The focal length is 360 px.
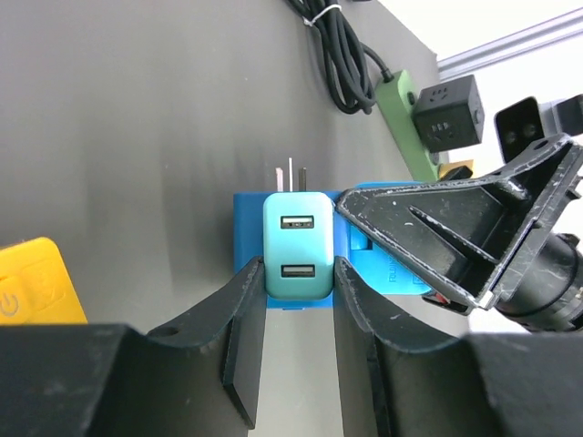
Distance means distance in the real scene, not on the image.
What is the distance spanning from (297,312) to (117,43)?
0.205 meters

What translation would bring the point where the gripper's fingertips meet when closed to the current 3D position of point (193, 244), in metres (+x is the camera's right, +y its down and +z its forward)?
(-0.060, -0.005, 0.055)

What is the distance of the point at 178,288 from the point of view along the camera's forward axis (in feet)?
0.637

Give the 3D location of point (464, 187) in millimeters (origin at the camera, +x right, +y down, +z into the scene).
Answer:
(83, -16, 176)

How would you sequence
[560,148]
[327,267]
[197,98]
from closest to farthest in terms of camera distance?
[327,267], [560,148], [197,98]

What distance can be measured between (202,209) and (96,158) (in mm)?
63

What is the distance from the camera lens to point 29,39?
5.96 inches

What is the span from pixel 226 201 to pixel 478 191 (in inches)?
5.70

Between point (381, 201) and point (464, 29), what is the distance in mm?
516

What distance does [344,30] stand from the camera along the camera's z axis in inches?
11.73

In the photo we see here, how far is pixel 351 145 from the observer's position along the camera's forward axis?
1.161 ft

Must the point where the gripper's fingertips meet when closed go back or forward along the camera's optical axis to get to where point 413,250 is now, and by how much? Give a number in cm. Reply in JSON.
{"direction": "forward", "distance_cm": 2.4}

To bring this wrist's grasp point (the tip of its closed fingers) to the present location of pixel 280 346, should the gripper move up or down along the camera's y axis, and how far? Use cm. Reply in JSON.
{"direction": "down", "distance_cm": 7.0}

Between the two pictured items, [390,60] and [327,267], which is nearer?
[327,267]

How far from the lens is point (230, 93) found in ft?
0.779

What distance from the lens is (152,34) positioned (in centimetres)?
19.7

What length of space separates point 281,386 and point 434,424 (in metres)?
0.226

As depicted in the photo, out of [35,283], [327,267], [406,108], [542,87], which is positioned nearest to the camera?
[35,283]

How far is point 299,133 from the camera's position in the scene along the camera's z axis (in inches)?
11.43

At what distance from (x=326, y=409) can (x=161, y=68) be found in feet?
0.885

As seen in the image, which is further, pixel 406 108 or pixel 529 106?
pixel 406 108

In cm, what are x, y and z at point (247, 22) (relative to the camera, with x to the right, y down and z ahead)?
(-3.6, -14.3, 25.6)

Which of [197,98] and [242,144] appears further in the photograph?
[242,144]

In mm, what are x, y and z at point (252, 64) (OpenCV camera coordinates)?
(-32, -112, 257)

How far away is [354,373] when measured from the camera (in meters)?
0.075

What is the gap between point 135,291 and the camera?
6.92 inches

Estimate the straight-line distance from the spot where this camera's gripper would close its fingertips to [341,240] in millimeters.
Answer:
34
